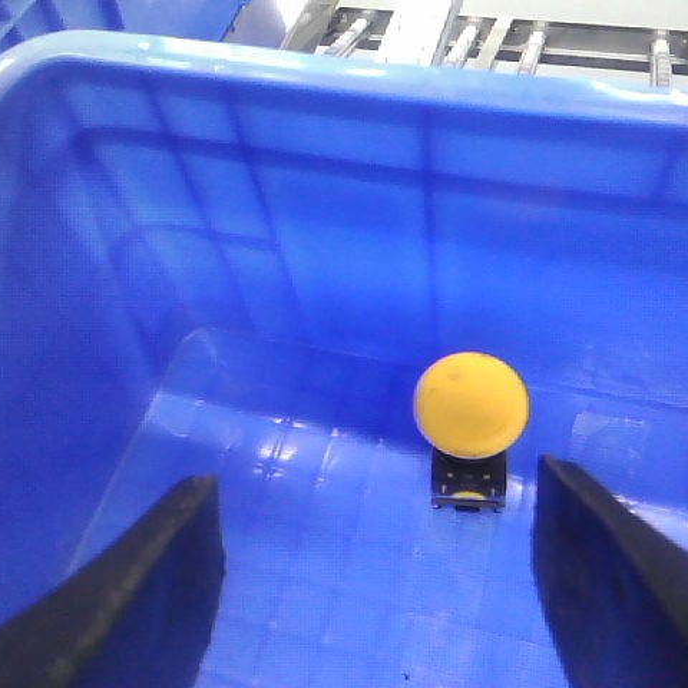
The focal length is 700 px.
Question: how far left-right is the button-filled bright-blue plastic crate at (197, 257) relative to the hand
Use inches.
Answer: 3.0 to the left

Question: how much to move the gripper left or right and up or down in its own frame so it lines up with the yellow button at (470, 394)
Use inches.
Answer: 1.3 to the right, 1.4 down

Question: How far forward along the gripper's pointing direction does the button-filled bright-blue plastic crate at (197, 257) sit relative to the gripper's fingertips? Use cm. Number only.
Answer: 19.9

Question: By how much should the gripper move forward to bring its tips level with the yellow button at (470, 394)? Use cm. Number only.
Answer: 11.9

